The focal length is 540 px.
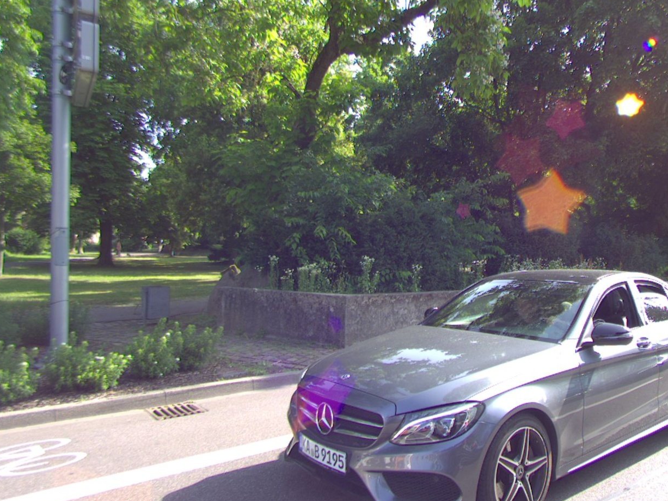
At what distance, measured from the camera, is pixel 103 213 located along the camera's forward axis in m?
38.5

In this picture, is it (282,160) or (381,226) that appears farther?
(282,160)

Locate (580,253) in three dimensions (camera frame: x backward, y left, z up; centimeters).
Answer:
(-1463, -698, -8)

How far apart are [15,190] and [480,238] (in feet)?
64.7

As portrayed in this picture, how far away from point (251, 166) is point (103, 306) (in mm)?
4987

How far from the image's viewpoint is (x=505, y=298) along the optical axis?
504cm

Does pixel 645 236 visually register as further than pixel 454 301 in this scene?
Yes

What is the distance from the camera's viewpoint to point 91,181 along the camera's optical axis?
36.9m

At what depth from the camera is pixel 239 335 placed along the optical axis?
8.99 m

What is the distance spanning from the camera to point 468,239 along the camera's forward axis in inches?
500

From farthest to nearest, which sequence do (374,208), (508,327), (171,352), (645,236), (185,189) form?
(185,189), (645,236), (374,208), (171,352), (508,327)

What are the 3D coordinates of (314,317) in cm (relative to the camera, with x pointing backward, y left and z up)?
(-864, 29, -102)

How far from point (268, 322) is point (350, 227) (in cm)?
273

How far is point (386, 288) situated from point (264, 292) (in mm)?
2452

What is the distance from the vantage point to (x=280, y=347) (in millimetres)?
8153

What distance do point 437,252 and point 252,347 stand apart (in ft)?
15.2

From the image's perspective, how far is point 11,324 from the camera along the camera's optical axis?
8.64m

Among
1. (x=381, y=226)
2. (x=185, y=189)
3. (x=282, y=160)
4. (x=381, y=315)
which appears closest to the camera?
(x=381, y=315)

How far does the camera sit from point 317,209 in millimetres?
10097

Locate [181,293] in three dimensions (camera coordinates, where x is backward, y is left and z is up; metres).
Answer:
(-17.58, 4.73, -1.29)

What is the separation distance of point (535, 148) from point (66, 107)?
1072 centimetres

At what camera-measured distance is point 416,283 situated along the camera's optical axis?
10.8m

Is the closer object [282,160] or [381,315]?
[381,315]
